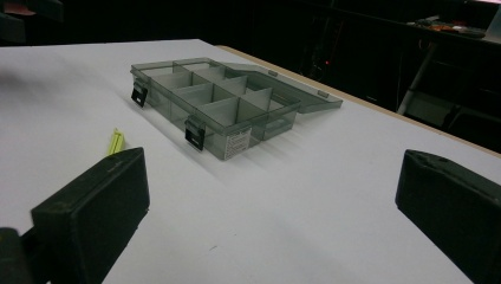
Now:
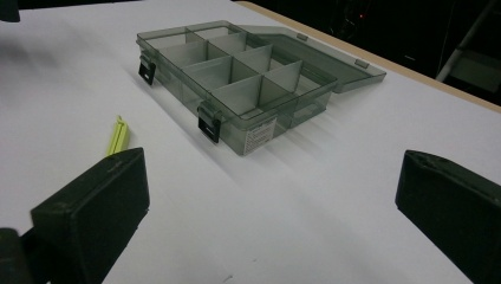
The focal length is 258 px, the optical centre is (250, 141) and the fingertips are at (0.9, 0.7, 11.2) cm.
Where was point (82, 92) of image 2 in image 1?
[78, 113]
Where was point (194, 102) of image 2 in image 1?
[181, 120]
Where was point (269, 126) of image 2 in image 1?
[246, 135]
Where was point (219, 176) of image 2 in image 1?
[204, 176]
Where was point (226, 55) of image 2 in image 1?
[208, 82]
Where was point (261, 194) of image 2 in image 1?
[240, 189]
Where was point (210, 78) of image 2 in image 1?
[195, 101]
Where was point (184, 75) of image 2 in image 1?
[174, 95]
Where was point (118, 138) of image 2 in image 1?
[115, 146]
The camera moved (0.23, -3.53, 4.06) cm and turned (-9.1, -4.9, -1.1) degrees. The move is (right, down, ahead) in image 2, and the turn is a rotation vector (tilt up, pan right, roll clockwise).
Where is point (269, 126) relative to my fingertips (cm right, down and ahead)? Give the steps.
Match in image 1: (246, 135)
Lens distortion: small
Corrected for the turn = (246, 135) rotated by (9.1, 4.9, 1.1) degrees = (269, 94)
Shift in y = 94 - 126 = -32 px
Pixels from centre = 94 - 141 = -47 px
Depth = (focal length × move down - pixels from centre × move ahead) / shift = (258 × (-3.53) - (-47) × 4.06) / (-32) = (-910.74 - (-190.82)) / (-32) = -719.92 / (-32) = 22.5 cm
Right of the camera = (x - centre x) × depth / focal length = (269 - 250) × 22.5 / 258 = 1.7 cm
Down from the camera = (y - centre y) × depth / focal length = (126 - 141) × 22.5 / 258 = -1.3 cm
Offset = (right, down, depth) - fingertips = (1.7, -1.3, 22.5) - (0.9, 0.7, 11.2) = (0.8, -2.0, 11.3) cm
If I closed now, would that point be between the fingertips? no
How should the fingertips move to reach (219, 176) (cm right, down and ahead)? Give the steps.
Match in image 1: (204, 176)
Lens distortion: small
Corrected for the turn = (204, 176) rotated by (9.1, 4.9, 1.1) degrees = (227, 134)
Shift in y = 134 - 176 = -42 px
Pixels from centre = 134 - 141 = -7 px
Depth = (focal length × move down - pixels from centre × move ahead) / shift = (258 × (-3.53) - (-7) × 4.06) / (-42) = (-910.74 - (-28.42)) / (-42) = -882.32 / (-42) = 21.0 cm
Right of the camera = (x - centre x) × depth / focal length = (219 - 250) × 21.0 / 258 = -2.5 cm
Down from the camera = (y - centre y) × depth / focal length = (176 - 141) × 21.0 / 258 = 2.8 cm
Offset = (right, down, depth) - fingertips = (-2.5, 2.8, 21.0) - (0.9, 0.7, 11.2) = (-3.4, 2.1, 9.8) cm
If I closed now, would that point be between the fingertips? no
